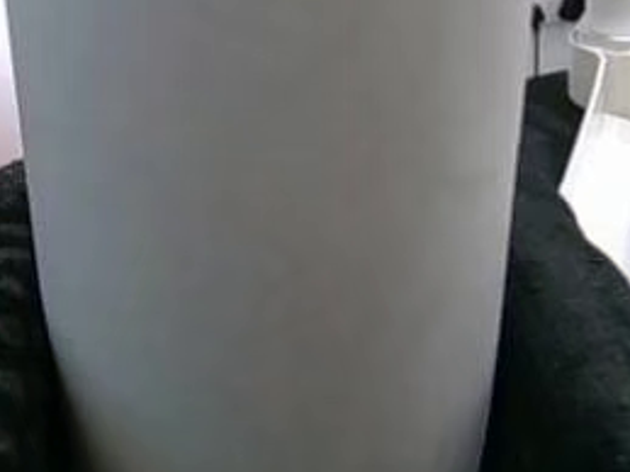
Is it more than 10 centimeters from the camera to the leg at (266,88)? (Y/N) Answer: N.
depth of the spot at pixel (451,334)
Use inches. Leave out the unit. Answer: 2.5
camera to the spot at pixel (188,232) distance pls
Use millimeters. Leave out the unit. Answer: 56
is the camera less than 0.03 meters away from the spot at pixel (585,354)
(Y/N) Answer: N.
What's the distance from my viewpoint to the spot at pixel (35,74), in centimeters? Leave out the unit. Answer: 5.9
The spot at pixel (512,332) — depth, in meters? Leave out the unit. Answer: 0.071
